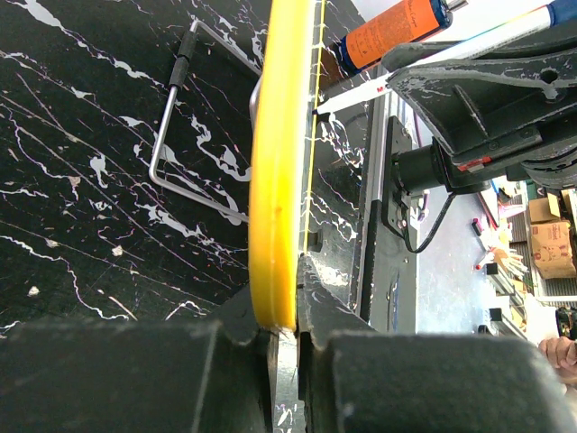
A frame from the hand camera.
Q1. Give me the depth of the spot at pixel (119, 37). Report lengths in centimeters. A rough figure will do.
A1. 25 centimeters

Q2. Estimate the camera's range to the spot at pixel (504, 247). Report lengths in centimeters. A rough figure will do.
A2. 90 centimeters

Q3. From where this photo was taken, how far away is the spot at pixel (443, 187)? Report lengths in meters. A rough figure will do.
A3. 0.70 meters

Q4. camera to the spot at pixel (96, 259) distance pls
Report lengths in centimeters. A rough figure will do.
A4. 21 centimeters

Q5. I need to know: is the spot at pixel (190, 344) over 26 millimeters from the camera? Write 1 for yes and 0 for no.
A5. 1

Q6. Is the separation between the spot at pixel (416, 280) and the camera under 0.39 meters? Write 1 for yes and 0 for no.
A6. 0

